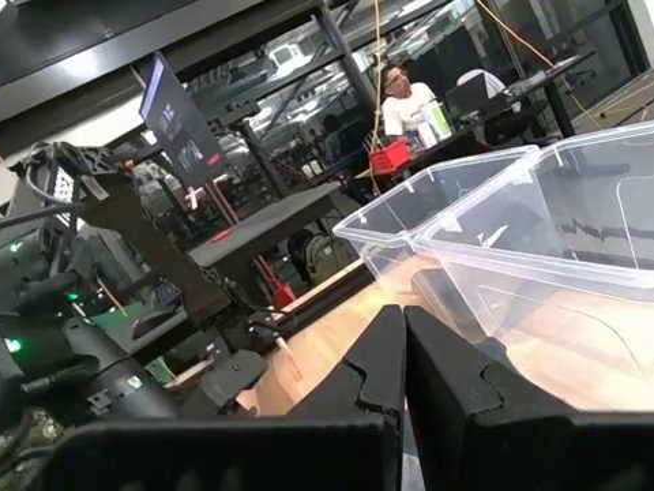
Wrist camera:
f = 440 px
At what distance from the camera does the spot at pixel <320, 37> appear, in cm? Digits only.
371
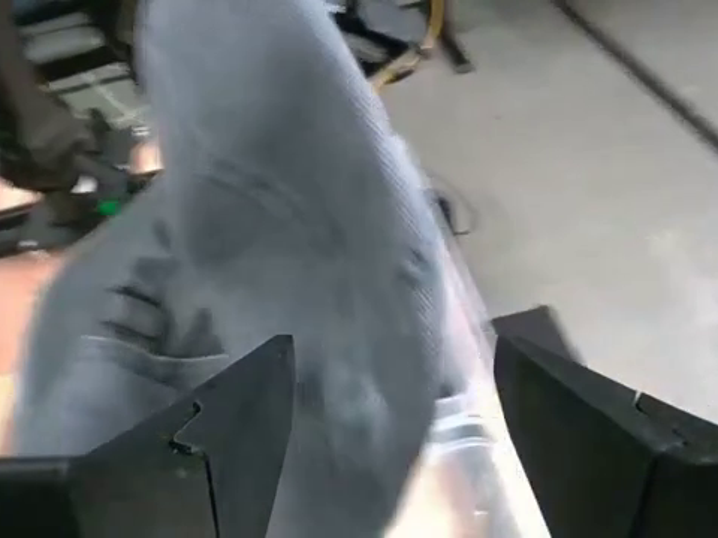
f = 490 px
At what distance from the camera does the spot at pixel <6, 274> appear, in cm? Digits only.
59
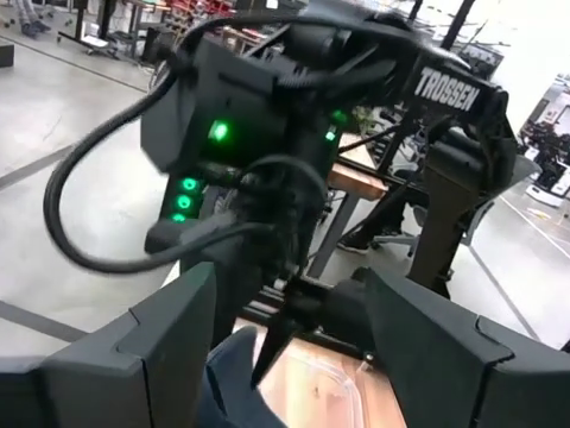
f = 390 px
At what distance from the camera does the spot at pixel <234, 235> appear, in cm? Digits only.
23
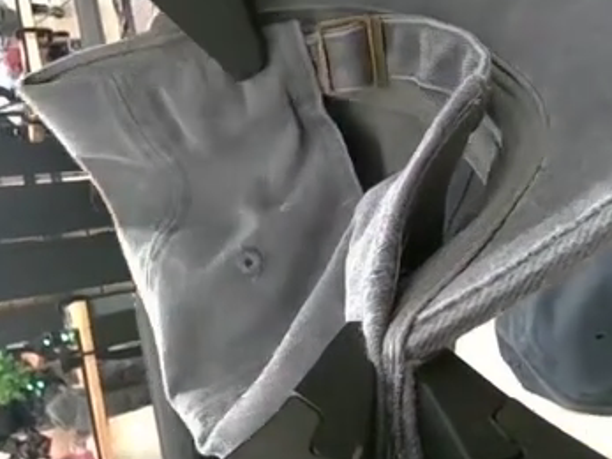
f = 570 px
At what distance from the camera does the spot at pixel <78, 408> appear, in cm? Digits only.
280
